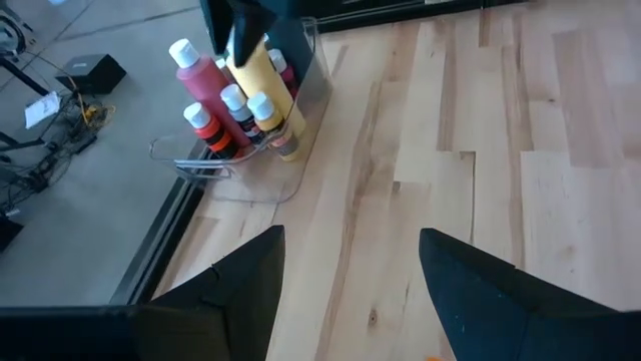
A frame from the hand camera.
- Which side edge, left or right, would the pink bottle at pixel (203, 79) leave the frame through if it took the shortest horizontal path out?
= left
- To set a cup down right next to the white cap at pixel (183, 51), which side of the image should it go on, right or left?
= left
